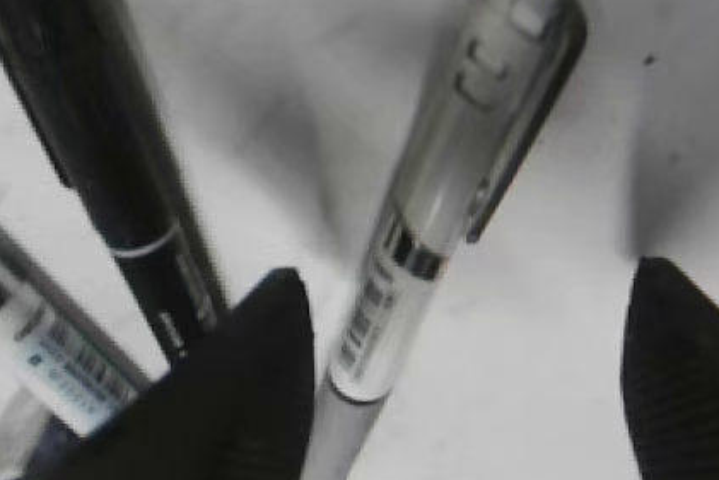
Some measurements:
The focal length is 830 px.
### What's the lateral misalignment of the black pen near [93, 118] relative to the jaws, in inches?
left: 1.9

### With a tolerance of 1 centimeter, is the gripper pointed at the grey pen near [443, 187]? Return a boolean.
False

